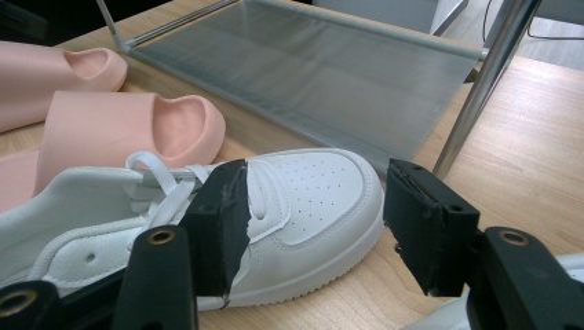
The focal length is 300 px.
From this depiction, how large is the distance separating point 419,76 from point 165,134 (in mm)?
301

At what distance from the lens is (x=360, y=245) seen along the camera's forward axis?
194mm

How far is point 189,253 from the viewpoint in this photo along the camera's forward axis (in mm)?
62

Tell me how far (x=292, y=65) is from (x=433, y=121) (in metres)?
0.19

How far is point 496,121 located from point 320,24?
0.30 meters

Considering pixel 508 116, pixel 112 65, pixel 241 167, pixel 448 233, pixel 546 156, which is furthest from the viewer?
pixel 112 65

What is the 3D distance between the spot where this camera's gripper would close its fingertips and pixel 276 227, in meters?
0.06

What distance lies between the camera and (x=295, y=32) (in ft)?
1.53

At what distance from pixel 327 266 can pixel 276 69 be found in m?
0.29

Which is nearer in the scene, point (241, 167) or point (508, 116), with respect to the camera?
point (241, 167)

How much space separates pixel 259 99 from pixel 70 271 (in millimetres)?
268

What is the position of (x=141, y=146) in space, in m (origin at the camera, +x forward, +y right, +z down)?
(0.237, -0.119, -0.014)

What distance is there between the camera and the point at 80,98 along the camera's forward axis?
24.0 centimetres

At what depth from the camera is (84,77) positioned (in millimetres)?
351

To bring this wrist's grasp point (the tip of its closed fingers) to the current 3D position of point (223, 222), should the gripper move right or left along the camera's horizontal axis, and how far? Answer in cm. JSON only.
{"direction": "left", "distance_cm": 2.5}

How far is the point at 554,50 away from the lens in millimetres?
1614

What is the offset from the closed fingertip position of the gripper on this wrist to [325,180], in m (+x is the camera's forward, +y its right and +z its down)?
(0.081, 0.013, 0.004)

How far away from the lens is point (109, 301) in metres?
0.06

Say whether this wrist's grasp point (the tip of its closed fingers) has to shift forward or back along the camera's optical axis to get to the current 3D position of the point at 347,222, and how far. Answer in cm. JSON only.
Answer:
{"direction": "forward", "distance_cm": 7.0}

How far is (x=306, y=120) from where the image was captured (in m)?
0.32

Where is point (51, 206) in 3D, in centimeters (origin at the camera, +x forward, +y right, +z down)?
(16.5, -13.3, 2.4)

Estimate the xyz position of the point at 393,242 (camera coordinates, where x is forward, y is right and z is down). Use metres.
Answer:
(0.226, 0.077, 0.059)

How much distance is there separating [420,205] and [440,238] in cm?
1.0

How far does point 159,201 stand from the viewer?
17.5cm

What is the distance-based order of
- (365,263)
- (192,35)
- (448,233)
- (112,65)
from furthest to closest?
1. (192,35)
2. (112,65)
3. (365,263)
4. (448,233)

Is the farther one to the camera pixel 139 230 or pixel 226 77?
pixel 226 77

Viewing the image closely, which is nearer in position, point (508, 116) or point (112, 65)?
point (508, 116)
